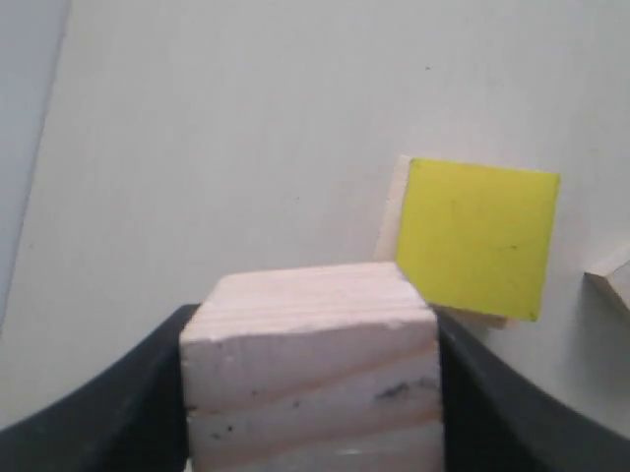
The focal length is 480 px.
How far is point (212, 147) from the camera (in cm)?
38.9
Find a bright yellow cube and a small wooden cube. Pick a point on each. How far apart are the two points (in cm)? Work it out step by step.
Bright yellow cube: at (477, 221), depth ≈ 20.5 cm
Small wooden cube: at (311, 364), depth ≈ 8.8 cm
Gap in the image plane ≈ 7.4 cm
Depth gap = 20.5 - 8.8 = 11.7 cm
Distance = √(gap in the image plane² + depth gap²) = √(7.4² + 11.7²) = 13.8 cm
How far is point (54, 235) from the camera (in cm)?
42.0
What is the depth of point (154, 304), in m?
0.393
